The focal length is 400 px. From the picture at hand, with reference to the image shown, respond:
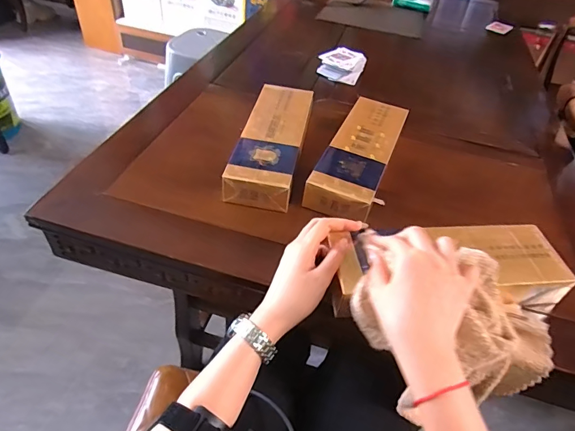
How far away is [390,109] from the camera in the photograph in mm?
675

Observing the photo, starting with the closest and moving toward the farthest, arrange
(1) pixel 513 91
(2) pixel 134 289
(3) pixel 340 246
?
(3) pixel 340 246 → (1) pixel 513 91 → (2) pixel 134 289

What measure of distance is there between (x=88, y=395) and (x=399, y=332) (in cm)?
100.1

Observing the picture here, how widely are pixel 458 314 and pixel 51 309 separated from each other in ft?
4.155

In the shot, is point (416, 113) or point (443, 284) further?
point (416, 113)

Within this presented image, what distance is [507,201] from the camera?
1.957ft

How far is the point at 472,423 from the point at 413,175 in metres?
0.377

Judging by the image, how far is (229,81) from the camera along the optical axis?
2.640ft

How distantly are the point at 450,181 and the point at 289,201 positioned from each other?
0.843 feet

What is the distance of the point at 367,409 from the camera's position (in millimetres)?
520

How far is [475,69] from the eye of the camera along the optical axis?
951 millimetres

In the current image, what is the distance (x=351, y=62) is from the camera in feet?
2.679

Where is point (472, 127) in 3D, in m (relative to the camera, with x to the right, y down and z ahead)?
(0.343, -0.164, 0.738)

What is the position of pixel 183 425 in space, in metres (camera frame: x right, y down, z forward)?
(-0.088, 0.178, 0.338)

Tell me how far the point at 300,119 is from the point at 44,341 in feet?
3.269

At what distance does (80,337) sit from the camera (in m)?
1.122

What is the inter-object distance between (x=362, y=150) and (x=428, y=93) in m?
0.351

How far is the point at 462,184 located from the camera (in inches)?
23.98

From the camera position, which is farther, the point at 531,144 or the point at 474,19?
the point at 474,19

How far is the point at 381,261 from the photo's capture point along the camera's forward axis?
15.84 inches

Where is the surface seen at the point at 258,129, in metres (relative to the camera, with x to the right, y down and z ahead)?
(-0.042, -0.127, 0.591)

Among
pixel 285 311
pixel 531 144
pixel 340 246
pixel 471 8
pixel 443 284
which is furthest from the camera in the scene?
pixel 471 8

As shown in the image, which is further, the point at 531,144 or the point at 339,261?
the point at 531,144
